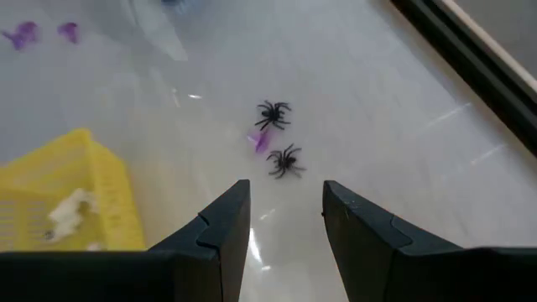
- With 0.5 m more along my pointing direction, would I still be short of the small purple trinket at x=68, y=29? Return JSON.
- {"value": false}
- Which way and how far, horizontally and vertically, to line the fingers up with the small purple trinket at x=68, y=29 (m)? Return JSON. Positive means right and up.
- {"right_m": -0.253, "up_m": 0.077}
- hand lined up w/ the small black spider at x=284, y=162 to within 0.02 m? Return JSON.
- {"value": false}
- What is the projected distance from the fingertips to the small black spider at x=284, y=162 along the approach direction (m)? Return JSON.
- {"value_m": 0.121}
